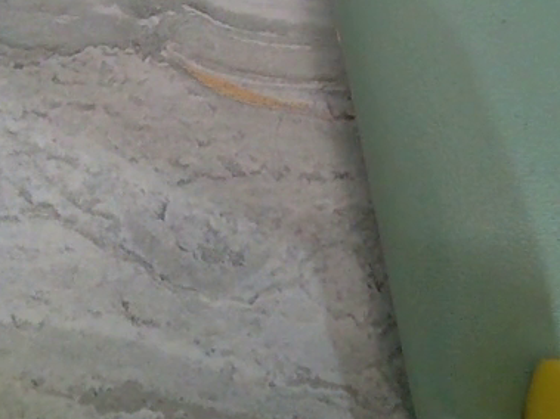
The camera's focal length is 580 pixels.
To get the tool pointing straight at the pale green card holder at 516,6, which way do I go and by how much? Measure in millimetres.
Right 42 mm; up 57 mm
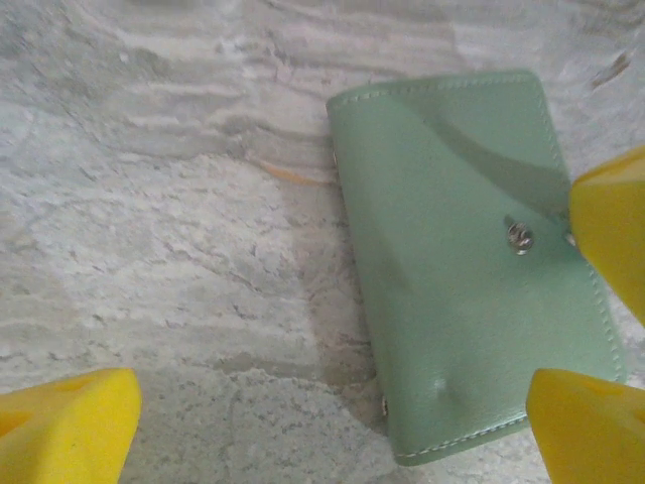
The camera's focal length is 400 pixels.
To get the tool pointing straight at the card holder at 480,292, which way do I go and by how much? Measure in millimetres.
Right 41 mm; up 12 mm
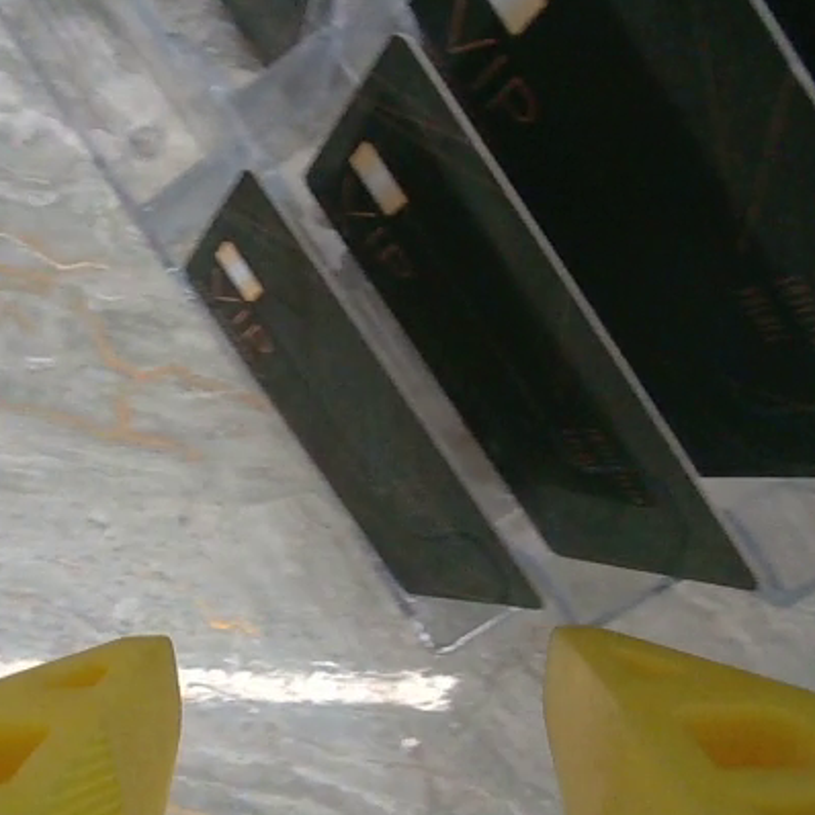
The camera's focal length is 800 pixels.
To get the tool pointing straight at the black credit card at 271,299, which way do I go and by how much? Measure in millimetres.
Left 16 mm; up 21 mm
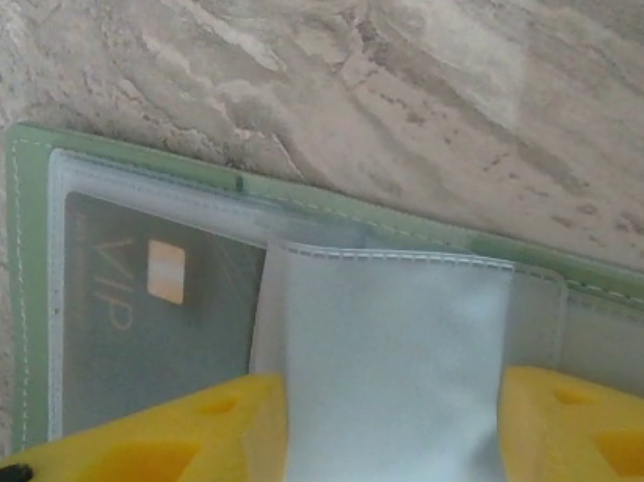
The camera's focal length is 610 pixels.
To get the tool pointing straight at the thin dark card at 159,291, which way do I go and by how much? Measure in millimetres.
Left 44 mm; up 2 mm
